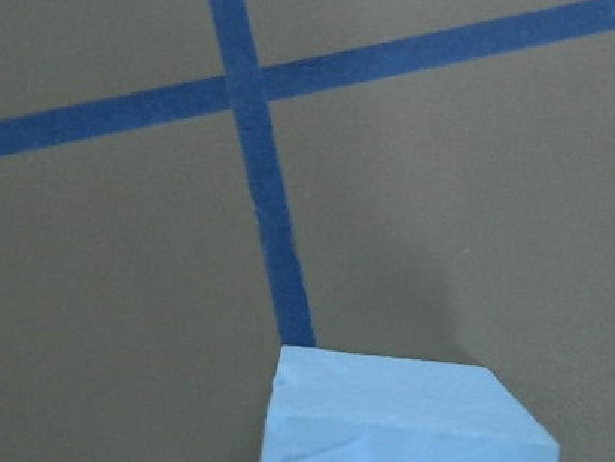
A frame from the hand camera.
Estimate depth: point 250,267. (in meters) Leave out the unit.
0.195
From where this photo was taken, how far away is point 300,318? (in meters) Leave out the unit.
0.196
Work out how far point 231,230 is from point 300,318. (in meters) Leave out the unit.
0.031
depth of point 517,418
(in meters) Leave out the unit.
0.151
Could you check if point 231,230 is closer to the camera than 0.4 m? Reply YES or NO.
YES.
